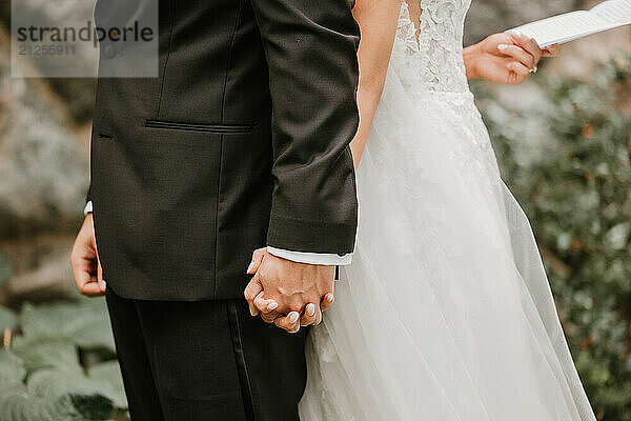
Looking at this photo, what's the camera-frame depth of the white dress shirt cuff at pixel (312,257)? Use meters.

I'd estimate 1.257 m.

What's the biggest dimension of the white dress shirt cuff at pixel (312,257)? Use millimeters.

Probably 100 mm.

